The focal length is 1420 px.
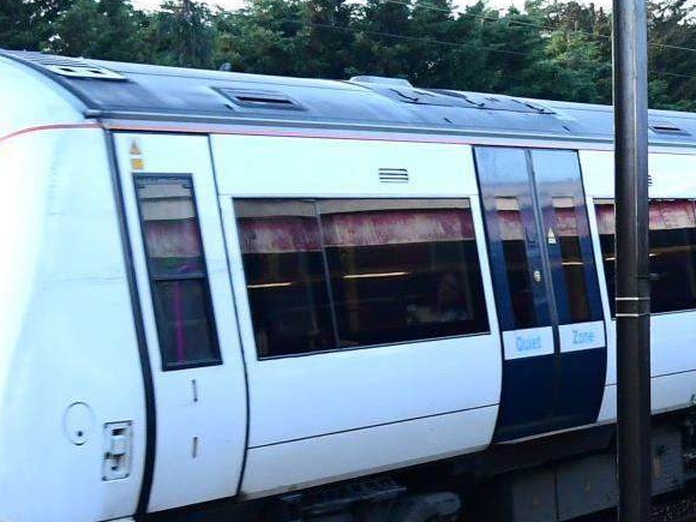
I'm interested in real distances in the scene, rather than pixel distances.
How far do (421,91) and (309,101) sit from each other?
5.31 feet

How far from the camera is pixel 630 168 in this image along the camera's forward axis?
7193mm

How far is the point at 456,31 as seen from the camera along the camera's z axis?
76.9 feet

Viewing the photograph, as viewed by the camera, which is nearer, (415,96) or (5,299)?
(5,299)

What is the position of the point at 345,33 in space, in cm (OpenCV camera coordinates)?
(-2, -358, 2262)

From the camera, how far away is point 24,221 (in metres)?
6.63

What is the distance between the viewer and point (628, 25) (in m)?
7.19

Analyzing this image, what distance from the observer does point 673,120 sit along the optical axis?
1105cm

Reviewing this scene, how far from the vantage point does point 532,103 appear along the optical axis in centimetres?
1024

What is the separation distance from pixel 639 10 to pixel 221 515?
3390 millimetres

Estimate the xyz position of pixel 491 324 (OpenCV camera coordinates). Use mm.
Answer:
(893, 395, 8798)

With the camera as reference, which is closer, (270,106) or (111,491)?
(111,491)

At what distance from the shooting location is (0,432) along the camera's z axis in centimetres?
641

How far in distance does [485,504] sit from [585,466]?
38.4 inches

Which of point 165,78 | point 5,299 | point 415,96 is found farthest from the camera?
point 415,96

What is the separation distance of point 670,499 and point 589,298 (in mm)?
3372

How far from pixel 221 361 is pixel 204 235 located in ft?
2.11

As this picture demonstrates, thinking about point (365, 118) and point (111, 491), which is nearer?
point (111, 491)

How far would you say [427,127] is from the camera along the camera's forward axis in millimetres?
8703

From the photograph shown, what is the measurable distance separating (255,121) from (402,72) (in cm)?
1509

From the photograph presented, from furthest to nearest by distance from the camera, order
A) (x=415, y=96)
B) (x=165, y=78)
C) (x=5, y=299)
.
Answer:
(x=415, y=96) > (x=165, y=78) > (x=5, y=299)

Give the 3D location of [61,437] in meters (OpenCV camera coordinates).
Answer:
(-1.27, 0.79, 6.56)

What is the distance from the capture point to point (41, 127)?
6.81 meters
